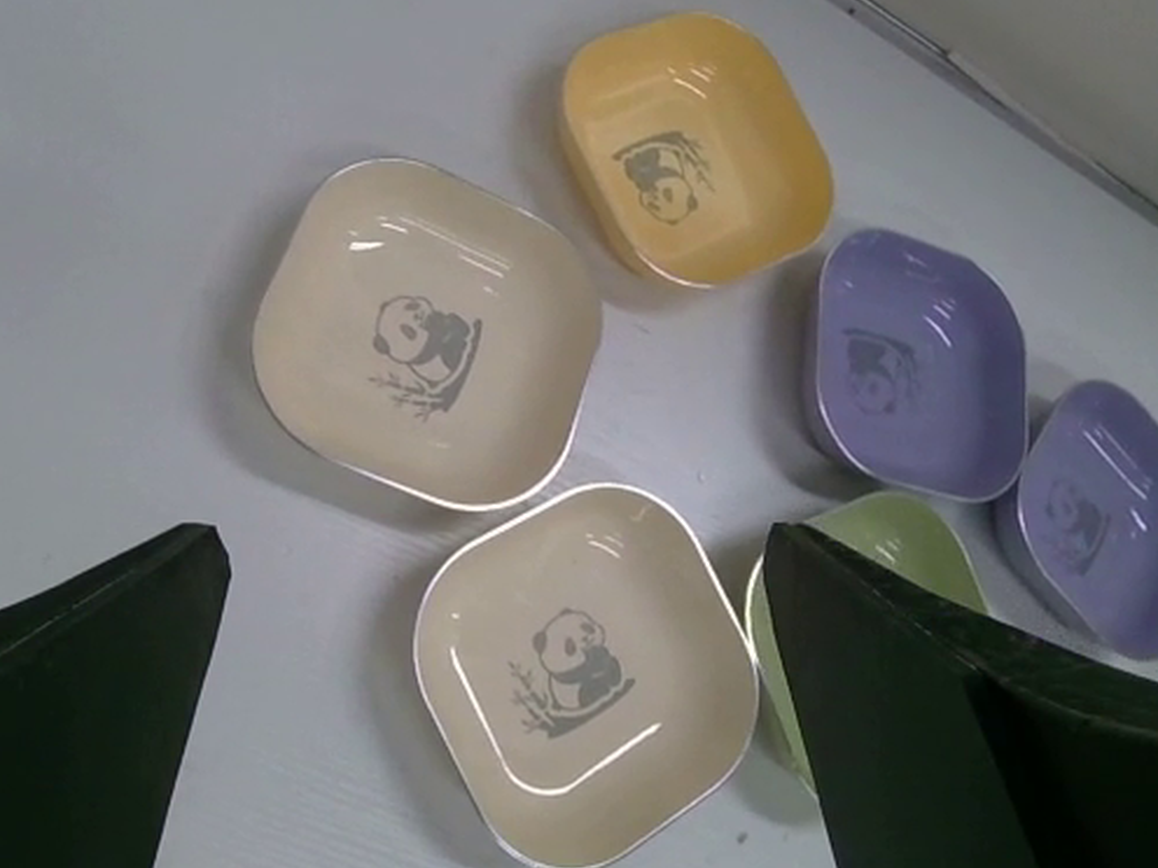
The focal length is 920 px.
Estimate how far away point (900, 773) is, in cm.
10.0
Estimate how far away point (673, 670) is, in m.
0.426
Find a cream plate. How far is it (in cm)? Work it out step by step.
Position in the image: (584, 668)
Opposite edges: (512, 523), (663, 825)
Apparent size = sqrt((663 - 512)^2 + (825 - 523)^2) = 338 px
Physical size: about 14.4 cm
Distance = focal length * physical size / apparent size = 920 * 14.4 / 338 = 39.2 cm
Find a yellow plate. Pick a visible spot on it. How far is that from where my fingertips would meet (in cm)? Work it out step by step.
Where the fingertips would meet: at (491, 542), depth: about 14.9 cm
Yellow plate: at (689, 138), depth: about 50.0 cm
Ahead = object depth - fingertip depth = 50.0 - 14.9 = 35.1 cm
Right of the fingertips: about 9.5 cm
Down from the fingertips: about -18.3 cm
Distance = sqrt(ahead^2 + right^2 + down^2) = sqrt(35.1^2 + 9.5^2 + (-18.3)^2) = 40.7 cm
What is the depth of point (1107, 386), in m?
0.530
